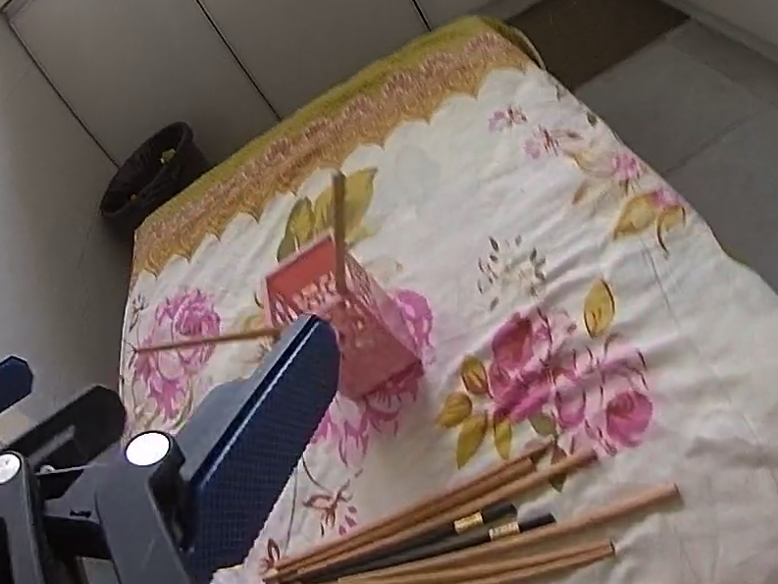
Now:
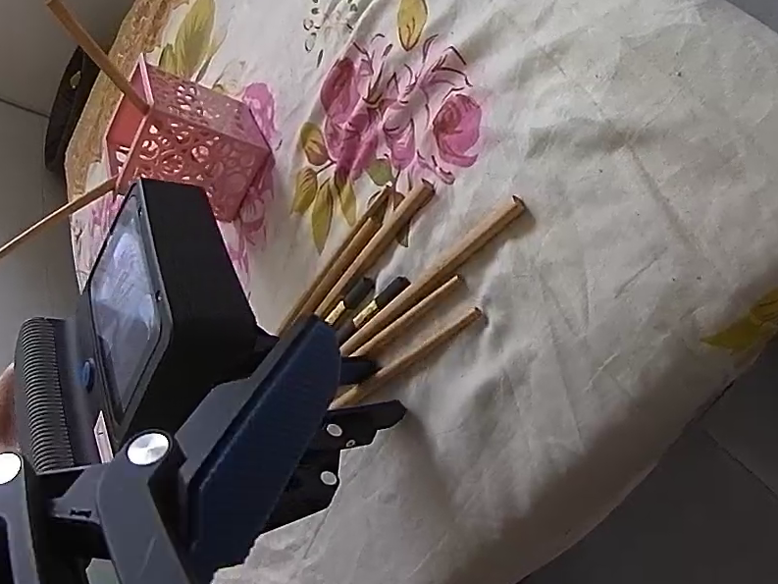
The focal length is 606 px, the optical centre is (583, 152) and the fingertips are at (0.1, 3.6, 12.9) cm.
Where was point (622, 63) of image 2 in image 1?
out of view
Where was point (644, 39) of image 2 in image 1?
out of view
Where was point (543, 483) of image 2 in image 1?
out of view
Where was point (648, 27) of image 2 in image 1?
out of view
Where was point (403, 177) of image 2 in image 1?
[567, 437]
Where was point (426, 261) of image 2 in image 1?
[575, 508]
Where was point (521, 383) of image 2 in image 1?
out of view
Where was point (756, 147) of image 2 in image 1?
out of view
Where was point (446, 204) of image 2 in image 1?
[605, 470]
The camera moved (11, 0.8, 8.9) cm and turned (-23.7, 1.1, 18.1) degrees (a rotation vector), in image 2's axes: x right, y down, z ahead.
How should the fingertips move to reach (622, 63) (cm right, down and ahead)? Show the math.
In image 1: out of view, so can't triangulate
Estimated depth ≈ 26.0 cm
Right of the camera = (x - centre x) · depth / focal length = (622 - 583) · 26.0 / 606 = 1.7 cm
Down from the camera = (y - centre y) · depth / focal length = (63 - 152) · 26.0 / 606 = -3.8 cm
From the fingertips = (right, down, depth) - fingertips = (1.7, -3.8, 26.0) - (0.1, 3.6, 12.9) = (1.6, -7.4, 13.1) cm
Between the fingers? no
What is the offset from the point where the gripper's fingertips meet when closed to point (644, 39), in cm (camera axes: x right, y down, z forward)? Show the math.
In image 1: out of view, so can't triangulate
Estimated depth ≈ 25.9 cm
Right of the camera = (x - centre x) · depth / focal length = (644 - 583) · 25.9 / 606 = 2.6 cm
Down from the camera = (y - centre y) · depth / focal length = (39 - 152) · 25.9 / 606 = -4.8 cm
From the fingertips = (right, down, depth) - fingertips = (2.6, -4.8, 25.9) - (0.1, 3.6, 12.9) = (2.5, -8.4, 13.0) cm
Between the fingers? no
